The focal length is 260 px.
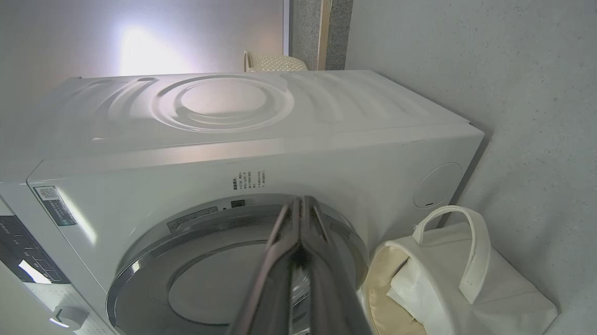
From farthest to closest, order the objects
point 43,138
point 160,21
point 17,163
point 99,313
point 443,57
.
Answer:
point 160,21, point 443,57, point 99,313, point 43,138, point 17,163

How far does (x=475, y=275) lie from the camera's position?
11.95 inches

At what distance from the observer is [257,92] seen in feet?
1.66

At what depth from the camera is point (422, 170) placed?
0.41m

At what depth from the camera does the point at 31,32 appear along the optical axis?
827 millimetres

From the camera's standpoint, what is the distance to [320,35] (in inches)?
31.46

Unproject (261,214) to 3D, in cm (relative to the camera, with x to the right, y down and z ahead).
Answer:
(-4.8, 6.2, 33.4)

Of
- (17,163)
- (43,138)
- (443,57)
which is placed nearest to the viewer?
(17,163)

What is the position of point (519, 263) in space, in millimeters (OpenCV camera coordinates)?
(362, 157, 399)

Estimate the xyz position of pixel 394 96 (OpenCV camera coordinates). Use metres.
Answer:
(0.202, -0.149, 0.530)

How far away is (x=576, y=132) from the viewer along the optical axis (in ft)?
1.02

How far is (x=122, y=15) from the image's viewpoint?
2.876 feet

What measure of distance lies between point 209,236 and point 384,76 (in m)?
0.59

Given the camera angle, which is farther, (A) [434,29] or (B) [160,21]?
(B) [160,21]

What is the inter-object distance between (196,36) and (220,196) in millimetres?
886

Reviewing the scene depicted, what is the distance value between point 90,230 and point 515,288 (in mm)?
585

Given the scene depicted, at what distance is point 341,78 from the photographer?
0.62 metres

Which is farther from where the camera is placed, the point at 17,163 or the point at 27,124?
the point at 27,124

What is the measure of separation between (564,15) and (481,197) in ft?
0.97

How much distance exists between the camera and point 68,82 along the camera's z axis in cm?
49.6

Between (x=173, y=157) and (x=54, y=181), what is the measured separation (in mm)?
121

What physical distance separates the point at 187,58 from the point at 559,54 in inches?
42.65
